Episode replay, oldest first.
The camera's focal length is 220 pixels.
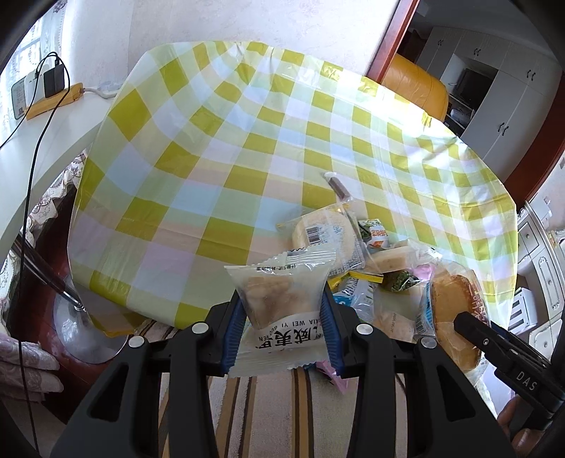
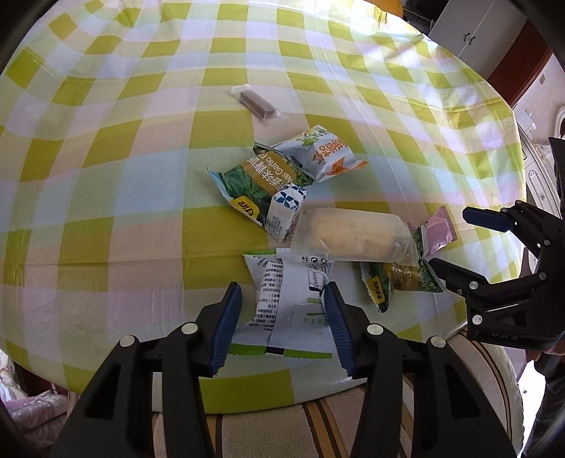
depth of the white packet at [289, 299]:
4 inches
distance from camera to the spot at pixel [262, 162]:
6 inches
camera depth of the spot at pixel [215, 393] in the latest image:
4 inches
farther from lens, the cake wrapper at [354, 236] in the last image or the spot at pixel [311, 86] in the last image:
the spot at pixel [311, 86] in the last image
